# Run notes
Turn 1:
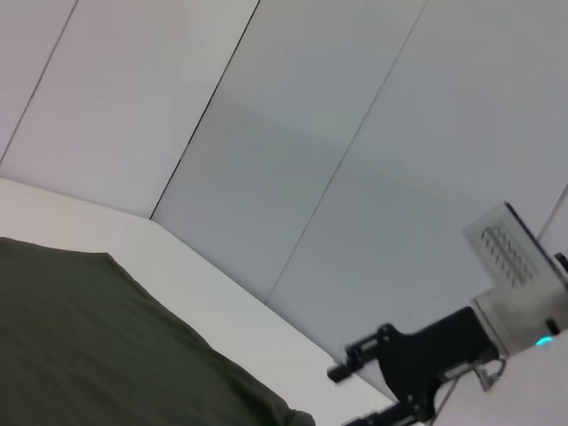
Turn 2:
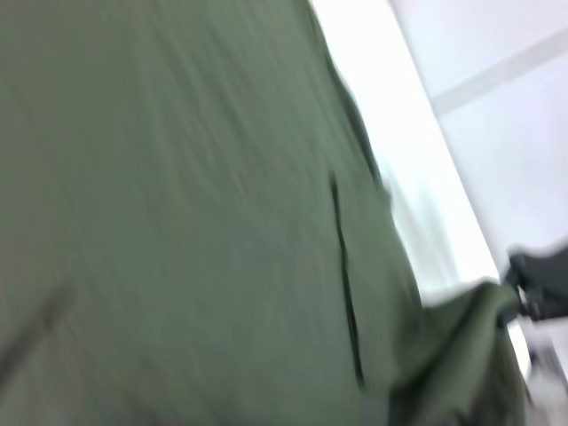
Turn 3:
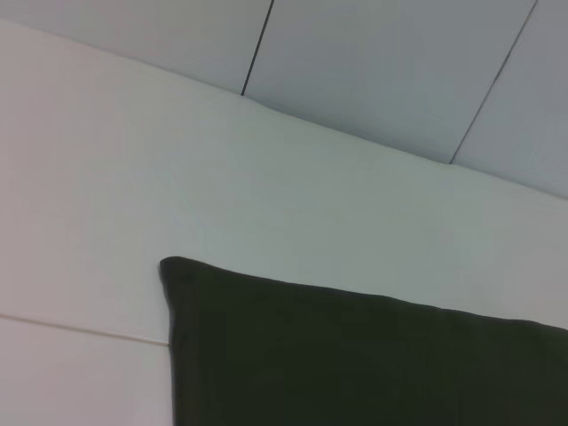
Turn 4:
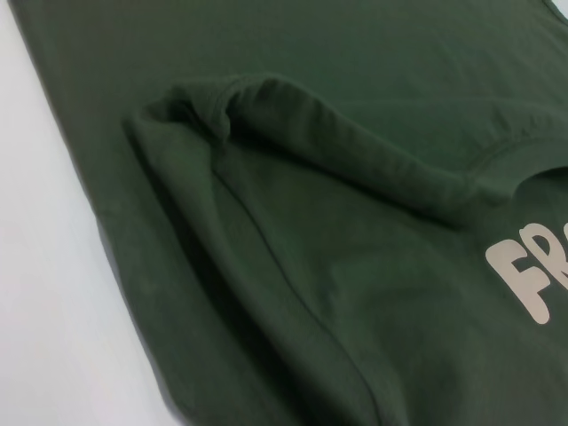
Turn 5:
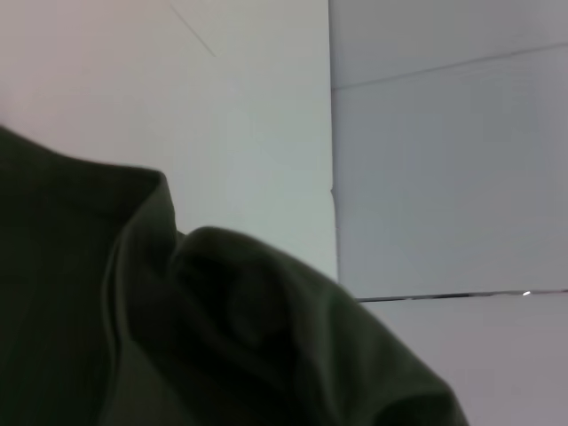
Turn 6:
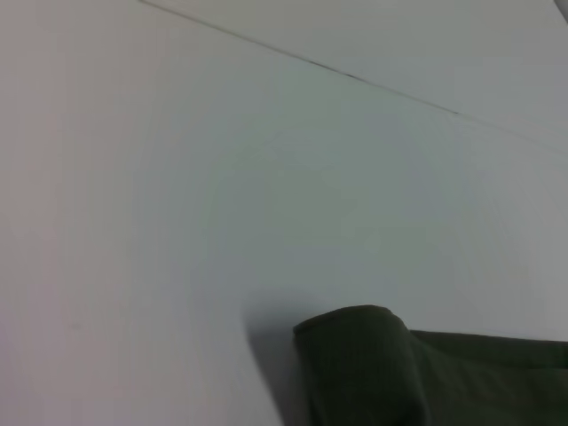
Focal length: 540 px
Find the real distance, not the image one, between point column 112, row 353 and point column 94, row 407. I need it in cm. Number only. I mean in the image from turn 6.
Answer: 1.8
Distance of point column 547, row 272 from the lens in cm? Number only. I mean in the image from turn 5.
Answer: 77.1
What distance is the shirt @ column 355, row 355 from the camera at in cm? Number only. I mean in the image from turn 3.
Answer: 36.2
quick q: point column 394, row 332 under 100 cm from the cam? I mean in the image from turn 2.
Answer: yes
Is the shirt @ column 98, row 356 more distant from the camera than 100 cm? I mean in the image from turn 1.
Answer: no
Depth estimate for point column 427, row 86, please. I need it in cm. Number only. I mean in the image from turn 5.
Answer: 89.5
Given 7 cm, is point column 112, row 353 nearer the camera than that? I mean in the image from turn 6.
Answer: no
